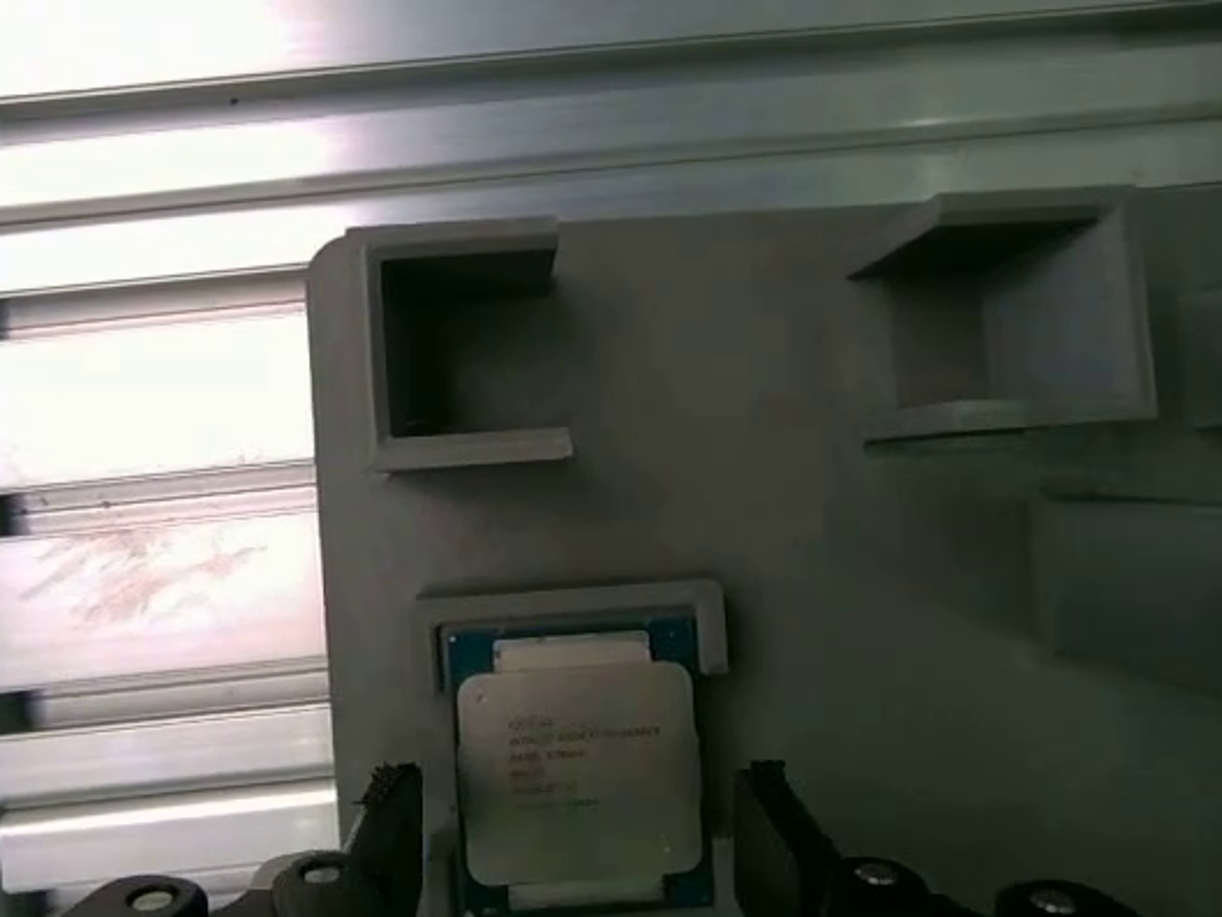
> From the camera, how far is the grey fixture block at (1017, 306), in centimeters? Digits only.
17.0
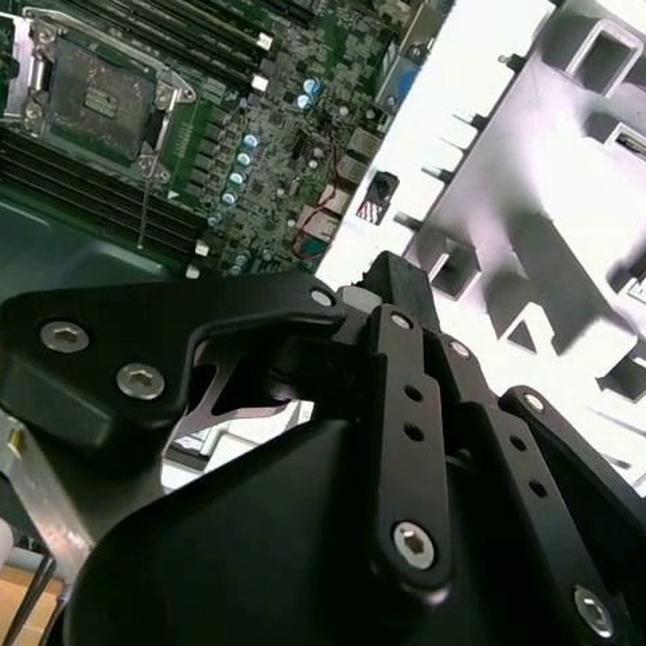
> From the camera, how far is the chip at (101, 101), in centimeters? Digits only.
32.1
